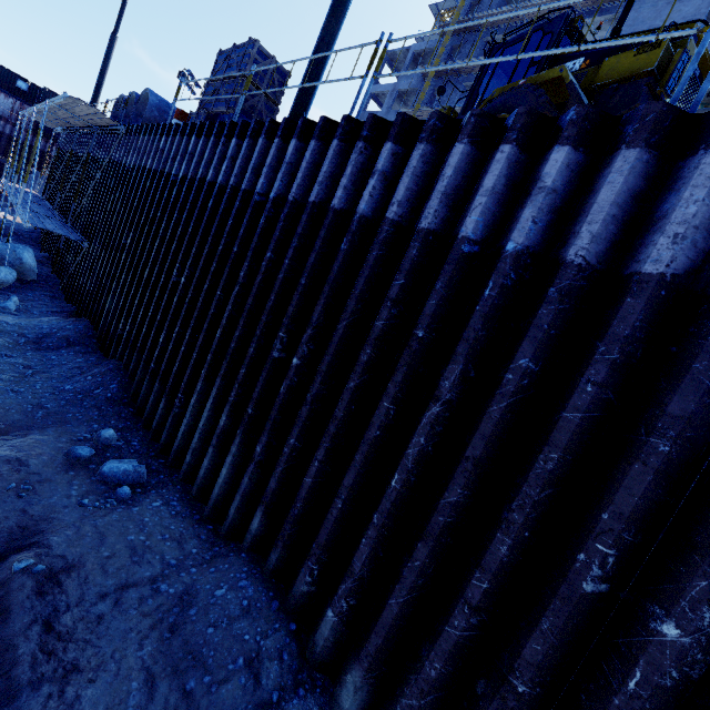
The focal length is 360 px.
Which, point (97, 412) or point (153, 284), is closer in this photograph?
point (97, 412)

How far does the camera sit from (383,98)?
40.9 m

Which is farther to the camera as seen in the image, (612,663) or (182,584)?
(182,584)

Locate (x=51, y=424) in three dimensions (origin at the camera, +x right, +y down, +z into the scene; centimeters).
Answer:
(-564, 129, 659)

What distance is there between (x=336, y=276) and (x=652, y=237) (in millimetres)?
3031

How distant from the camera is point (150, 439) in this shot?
6.90 m

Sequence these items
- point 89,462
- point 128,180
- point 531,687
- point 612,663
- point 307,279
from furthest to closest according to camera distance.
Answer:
1. point 128,180
2. point 89,462
3. point 307,279
4. point 531,687
5. point 612,663

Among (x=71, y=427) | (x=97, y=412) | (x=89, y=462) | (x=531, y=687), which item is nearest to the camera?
(x=531, y=687)

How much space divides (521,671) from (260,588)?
2807 millimetres

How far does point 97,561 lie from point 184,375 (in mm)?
3342

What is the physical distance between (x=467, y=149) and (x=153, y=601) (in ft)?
18.8

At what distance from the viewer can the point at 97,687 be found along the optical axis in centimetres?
300

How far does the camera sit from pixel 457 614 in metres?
2.89

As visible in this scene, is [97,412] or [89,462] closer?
[89,462]

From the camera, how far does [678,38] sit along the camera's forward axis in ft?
16.4

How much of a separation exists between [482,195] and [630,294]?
1.56 m

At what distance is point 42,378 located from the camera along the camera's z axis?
7.84 metres

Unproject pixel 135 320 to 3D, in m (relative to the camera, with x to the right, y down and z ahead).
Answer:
(-5.29, -0.84, 8.58)

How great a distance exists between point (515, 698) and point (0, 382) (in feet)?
31.9

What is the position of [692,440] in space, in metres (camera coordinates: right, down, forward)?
(2.15, 0.55, 2.26)

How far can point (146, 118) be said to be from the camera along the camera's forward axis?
12594mm

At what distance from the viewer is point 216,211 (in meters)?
6.91

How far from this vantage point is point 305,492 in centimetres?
414
